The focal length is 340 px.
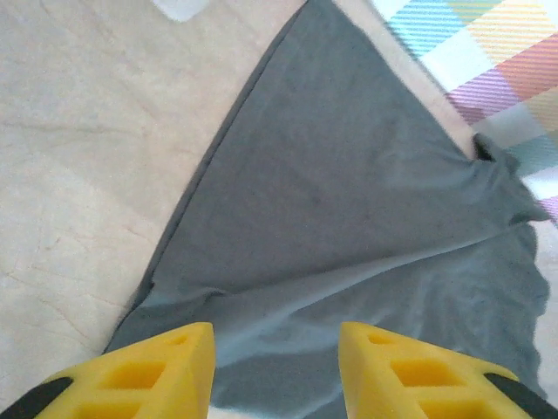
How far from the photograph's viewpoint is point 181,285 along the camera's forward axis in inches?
10.52

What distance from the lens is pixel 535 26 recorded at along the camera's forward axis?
491 millimetres

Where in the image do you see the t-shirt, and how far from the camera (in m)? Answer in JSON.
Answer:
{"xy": [350, 201], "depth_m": 0.399}

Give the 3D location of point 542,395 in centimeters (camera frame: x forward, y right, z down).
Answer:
(53.7, 42.4, 29.2)

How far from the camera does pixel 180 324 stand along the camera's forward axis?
0.258m

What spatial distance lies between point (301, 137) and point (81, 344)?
27.8 centimetres

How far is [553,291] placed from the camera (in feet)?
2.142

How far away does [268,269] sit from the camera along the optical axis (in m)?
0.316

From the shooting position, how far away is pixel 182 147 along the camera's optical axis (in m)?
0.298

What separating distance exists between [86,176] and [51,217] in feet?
0.123

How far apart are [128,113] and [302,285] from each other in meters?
0.217

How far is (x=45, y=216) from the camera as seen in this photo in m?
0.230

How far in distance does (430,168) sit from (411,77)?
158 millimetres

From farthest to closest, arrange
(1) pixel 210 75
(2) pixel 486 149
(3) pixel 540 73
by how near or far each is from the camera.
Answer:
(2) pixel 486 149 → (3) pixel 540 73 → (1) pixel 210 75

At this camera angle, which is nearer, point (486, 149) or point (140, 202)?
point (140, 202)

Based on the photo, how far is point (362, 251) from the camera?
1.278ft

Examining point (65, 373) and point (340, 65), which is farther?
point (340, 65)

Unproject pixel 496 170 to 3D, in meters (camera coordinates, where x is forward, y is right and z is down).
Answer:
(0.592, 0.389, -0.070)
